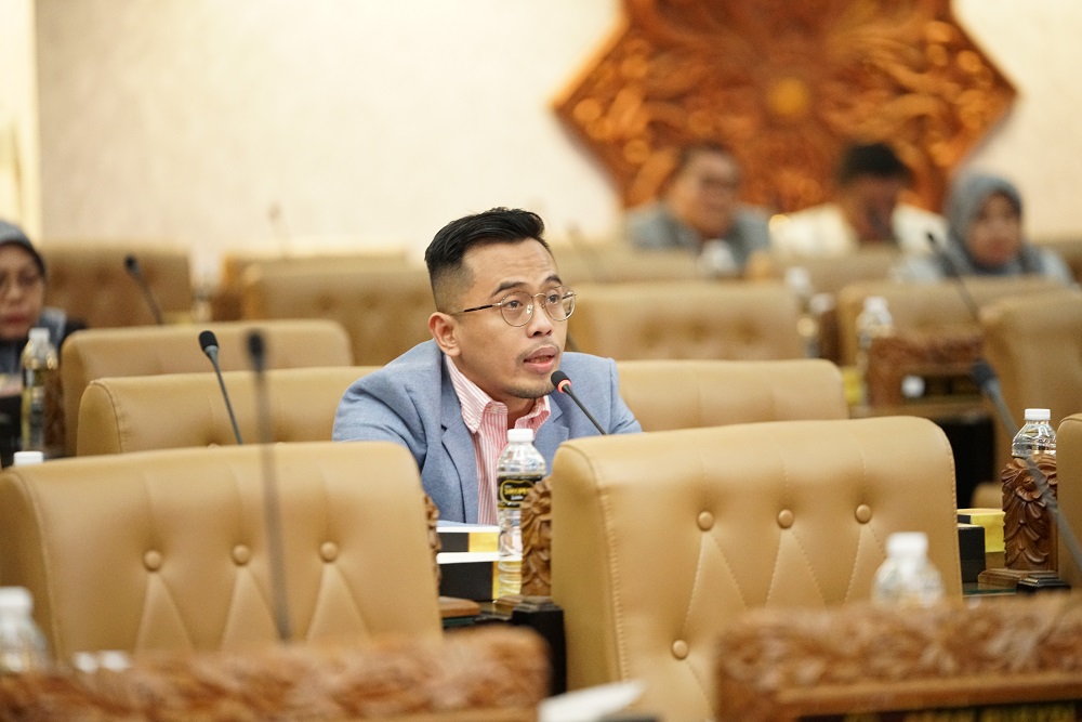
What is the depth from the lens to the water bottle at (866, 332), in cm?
1165.0
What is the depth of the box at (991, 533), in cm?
833.9
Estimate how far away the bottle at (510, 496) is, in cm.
745.0
